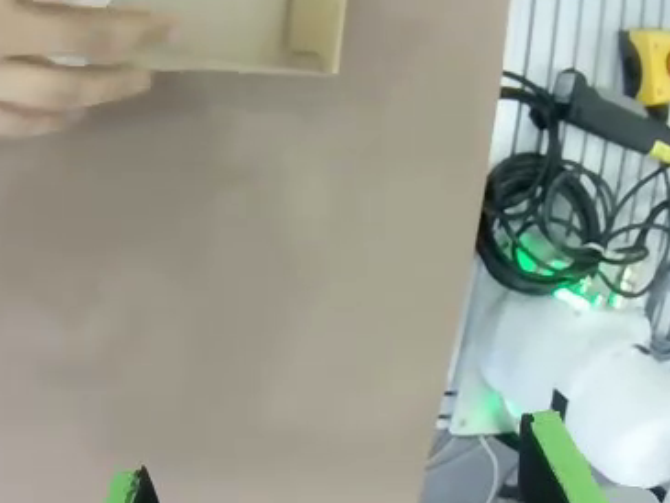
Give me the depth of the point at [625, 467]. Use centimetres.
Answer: around 51.3 cm
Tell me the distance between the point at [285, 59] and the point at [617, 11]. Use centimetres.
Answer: around 43.5 cm
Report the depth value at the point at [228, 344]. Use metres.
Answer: around 0.501 m
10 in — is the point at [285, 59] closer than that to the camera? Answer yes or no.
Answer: no
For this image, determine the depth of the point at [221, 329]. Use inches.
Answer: around 19.5 in
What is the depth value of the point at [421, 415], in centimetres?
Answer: around 57.2 cm
